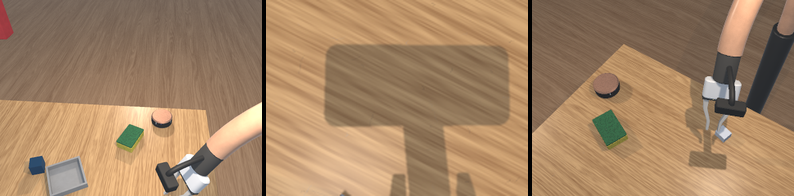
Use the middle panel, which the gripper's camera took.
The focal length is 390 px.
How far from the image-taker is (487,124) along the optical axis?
21.8 cm

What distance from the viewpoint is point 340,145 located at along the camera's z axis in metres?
0.212

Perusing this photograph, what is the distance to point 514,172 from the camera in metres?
0.216

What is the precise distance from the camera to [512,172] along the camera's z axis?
0.708ft

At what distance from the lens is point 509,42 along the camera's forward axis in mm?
226
